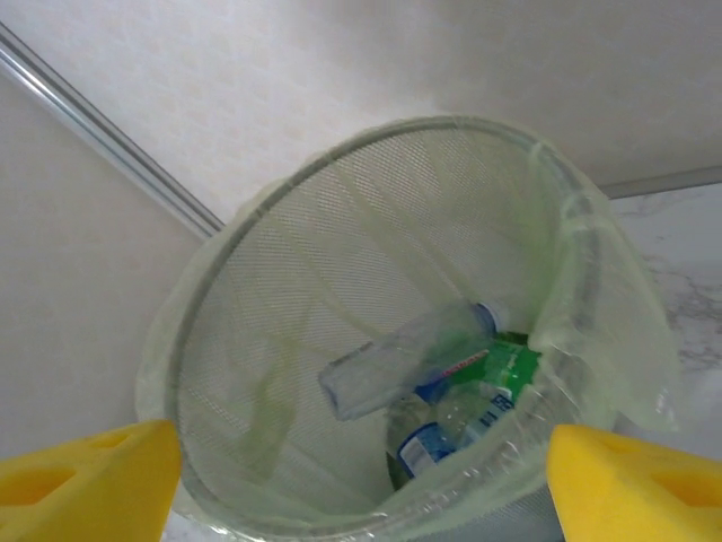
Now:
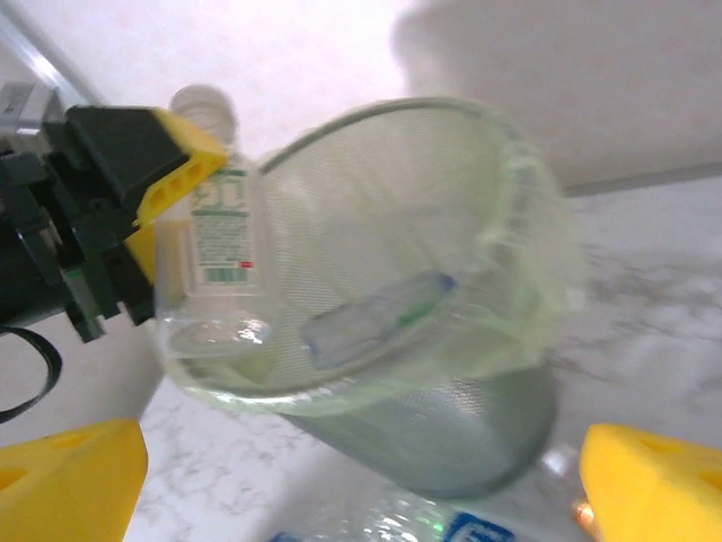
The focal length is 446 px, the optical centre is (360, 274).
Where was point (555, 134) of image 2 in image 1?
[599, 127]
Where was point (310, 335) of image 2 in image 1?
[330, 384]
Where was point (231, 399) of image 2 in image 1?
[230, 533]
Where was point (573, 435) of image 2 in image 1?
hidden
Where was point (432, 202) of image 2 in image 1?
[461, 229]
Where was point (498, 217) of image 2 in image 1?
[557, 306]
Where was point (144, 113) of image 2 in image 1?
moved
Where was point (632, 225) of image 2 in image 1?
[693, 231]
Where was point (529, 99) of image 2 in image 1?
[569, 89]
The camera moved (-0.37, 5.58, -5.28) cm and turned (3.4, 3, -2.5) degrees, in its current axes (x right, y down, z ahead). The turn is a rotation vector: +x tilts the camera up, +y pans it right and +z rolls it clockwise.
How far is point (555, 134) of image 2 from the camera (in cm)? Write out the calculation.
Same point in image 1: (599, 127)
Lens distortion: small
Corrected for the turn = (599, 127) rotated by (-3.4, -3, 2.5) degrees = (571, 169)
Disparity in y = 169 - 134 = 35 px
Pixels from centre = 169 - 274 = -105 px
Depth = (focal length × move down - pixels from centre × move ahead) / disparity = (446 × 5.58 - (-105) × (-5.28)) / 35 = (2488.68 - 554.4) / 35 = 1934.28 / 35 = 55.3 cm
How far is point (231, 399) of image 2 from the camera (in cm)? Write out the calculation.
Same point in image 1: (230, 533)
Lens distortion: small
Corrected for the turn = (230, 533) rotated by (-3.4, -3, 2.5) degrees = (186, 568)
Disparity in y = 568 - 399 = 169 px
Pixels from centre = 568 - 274 = 294 px
Depth = (focal length × move down - pixels from centre × move ahead) / disparity = (446 × 5.58 - 294 × (-5.28)) / 169 = (2488.68 - (-1552.32)) / 169 = 4041 / 169 = 23.9 cm
